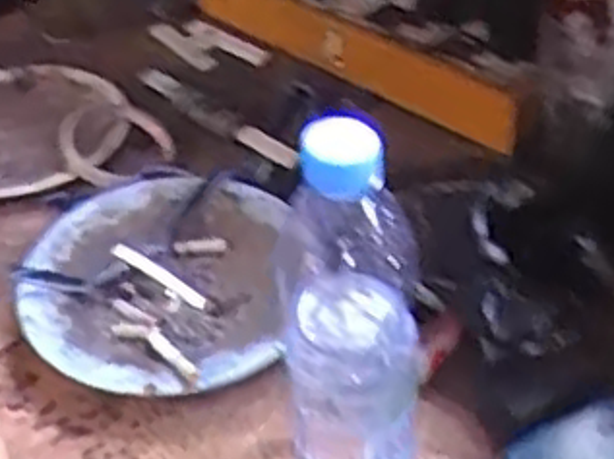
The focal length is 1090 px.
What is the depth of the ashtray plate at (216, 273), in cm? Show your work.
Endpoints: (11, 291), (277, 291)
True size ≈ 17.4 cm
Apparent size = 277 - 11 = 266 px
Depth = focal length * true size / apparent size = 1090 * 17.4 / 266 = 71.3 cm
